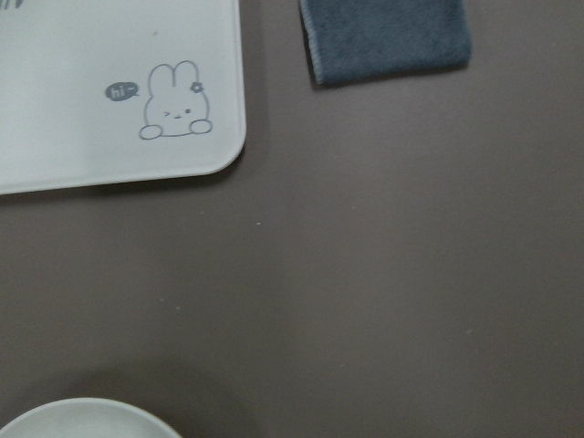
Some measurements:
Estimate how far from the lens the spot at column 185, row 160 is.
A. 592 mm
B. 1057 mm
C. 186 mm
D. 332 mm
D.
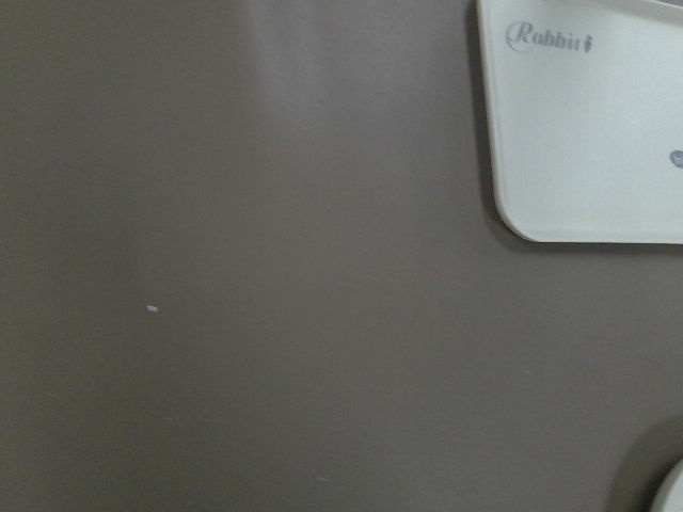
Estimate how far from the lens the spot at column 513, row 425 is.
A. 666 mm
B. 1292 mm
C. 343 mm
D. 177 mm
C.
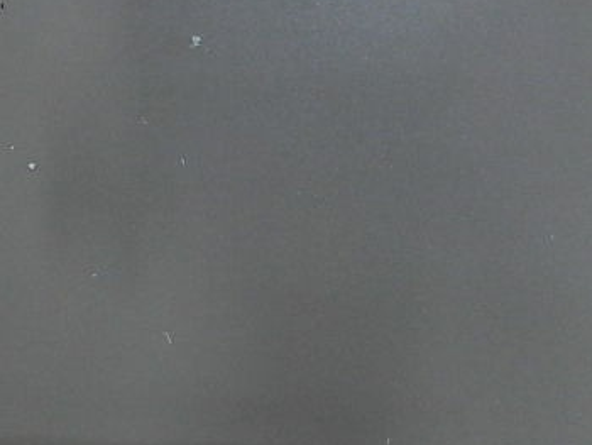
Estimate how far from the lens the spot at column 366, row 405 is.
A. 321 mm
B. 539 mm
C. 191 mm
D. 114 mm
A.
